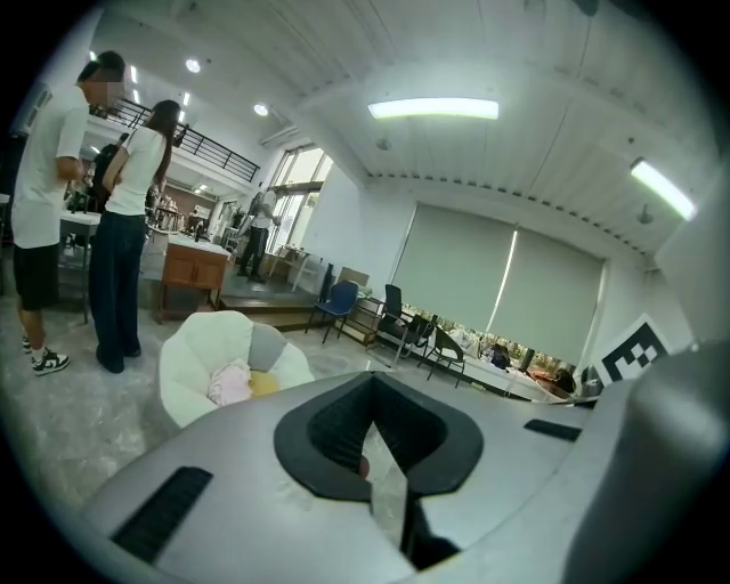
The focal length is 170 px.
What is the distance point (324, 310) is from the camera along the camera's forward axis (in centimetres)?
208.2

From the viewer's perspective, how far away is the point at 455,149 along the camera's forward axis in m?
1.682

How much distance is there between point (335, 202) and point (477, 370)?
4.071m

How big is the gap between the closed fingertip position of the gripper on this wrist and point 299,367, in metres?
1.085

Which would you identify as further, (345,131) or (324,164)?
(324,164)

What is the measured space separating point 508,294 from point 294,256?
401.6 cm

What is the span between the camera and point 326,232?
352.8 centimetres

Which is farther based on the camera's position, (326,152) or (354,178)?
(354,178)

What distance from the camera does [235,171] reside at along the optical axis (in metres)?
4.812

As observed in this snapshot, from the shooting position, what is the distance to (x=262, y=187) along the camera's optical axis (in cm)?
523.3

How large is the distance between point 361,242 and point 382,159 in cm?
149.3

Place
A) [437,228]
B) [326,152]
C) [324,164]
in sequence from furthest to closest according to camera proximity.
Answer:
1. [324,164]
2. [437,228]
3. [326,152]

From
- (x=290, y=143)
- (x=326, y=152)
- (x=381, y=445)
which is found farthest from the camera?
(x=290, y=143)

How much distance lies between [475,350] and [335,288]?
2178 mm

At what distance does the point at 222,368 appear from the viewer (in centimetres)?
65.5

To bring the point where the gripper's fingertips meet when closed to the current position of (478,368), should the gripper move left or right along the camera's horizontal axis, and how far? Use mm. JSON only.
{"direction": "right", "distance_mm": 1559}

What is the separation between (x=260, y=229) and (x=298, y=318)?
1.573 m

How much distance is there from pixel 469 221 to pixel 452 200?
1.496ft

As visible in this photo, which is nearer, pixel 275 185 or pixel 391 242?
pixel 391 242

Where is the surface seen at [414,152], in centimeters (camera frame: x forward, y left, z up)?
(201.4, -66.2, 197.0)

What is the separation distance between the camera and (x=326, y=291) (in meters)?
3.299

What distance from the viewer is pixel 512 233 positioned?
218.9 centimetres

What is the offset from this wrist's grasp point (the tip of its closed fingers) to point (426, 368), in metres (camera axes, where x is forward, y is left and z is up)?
(2.150, -0.817, -1.057)

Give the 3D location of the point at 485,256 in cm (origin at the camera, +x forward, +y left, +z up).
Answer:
(236.9, -183.5, 54.7)

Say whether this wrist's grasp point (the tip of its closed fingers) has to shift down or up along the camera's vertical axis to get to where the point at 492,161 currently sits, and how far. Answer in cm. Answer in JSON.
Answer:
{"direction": "up", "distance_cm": 168.6}

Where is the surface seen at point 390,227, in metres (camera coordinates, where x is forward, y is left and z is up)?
(2.930, -0.403, 1.123)

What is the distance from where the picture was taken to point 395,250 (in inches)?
112.44
